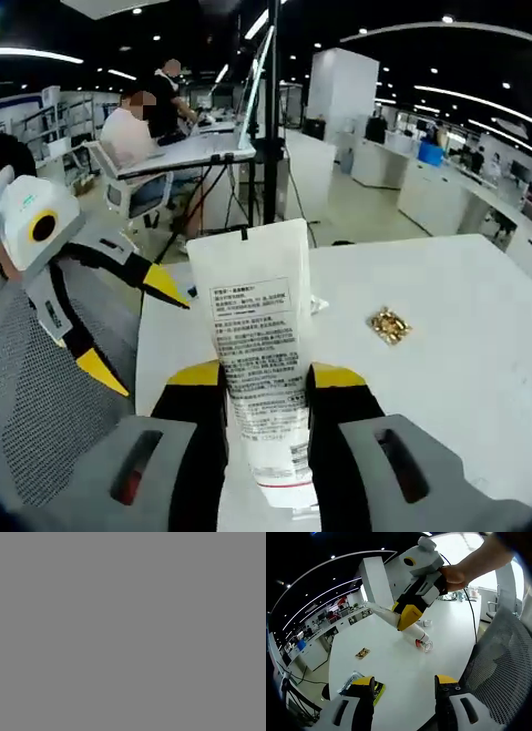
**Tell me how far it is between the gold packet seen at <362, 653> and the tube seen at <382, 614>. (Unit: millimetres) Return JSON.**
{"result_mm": 316}

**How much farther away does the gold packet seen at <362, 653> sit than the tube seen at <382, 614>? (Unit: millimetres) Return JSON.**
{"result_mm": 247}

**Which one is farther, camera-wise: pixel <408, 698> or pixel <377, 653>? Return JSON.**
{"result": "pixel <377, 653>"}

